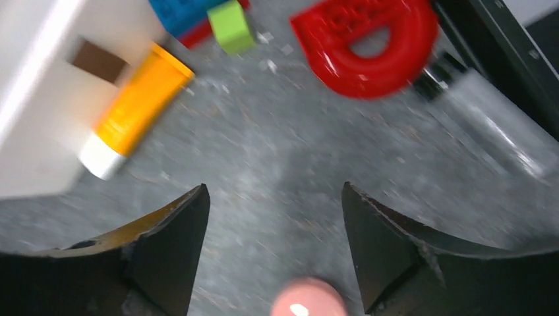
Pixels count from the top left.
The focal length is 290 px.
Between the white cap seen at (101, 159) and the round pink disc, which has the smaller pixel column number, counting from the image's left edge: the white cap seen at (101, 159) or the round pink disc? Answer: the white cap
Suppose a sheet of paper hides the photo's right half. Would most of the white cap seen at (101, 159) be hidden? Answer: no
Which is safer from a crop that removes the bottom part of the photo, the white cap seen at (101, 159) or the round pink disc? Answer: the white cap
